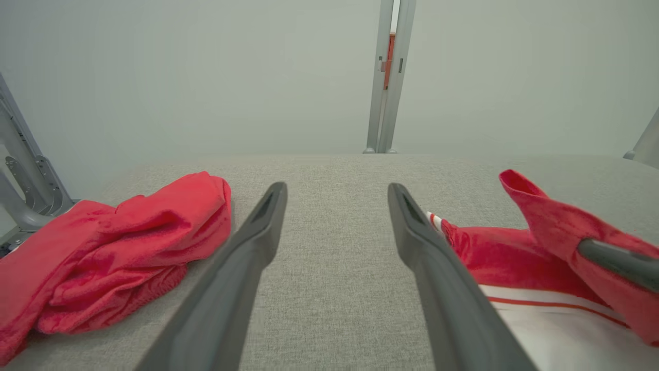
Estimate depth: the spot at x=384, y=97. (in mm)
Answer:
718mm.
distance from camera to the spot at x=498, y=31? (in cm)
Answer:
63.7cm.
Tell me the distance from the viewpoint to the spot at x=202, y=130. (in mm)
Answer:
725mm.
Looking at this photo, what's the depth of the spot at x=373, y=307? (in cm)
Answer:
20.5cm.
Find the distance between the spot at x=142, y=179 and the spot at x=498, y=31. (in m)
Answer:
0.863m.
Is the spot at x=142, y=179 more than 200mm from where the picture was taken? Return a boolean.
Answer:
True
